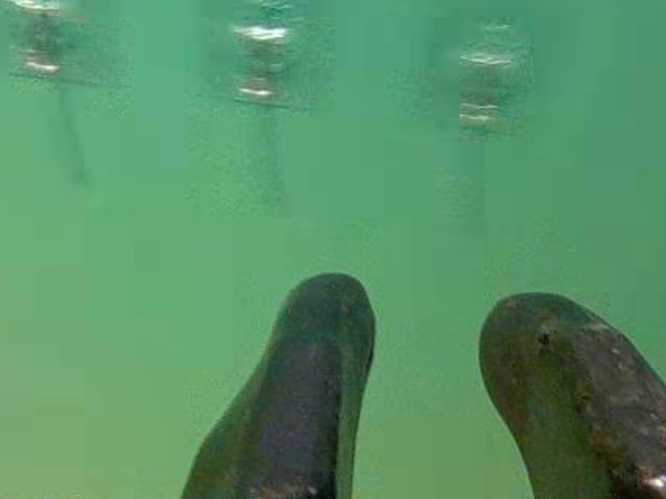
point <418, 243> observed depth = 28 cm.
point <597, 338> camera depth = 7 cm.
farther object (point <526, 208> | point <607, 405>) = Point <526, 208>.
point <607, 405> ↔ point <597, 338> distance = 1 cm.
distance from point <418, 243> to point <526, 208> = 5 cm.
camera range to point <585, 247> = 28 cm.
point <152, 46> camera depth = 26 cm.
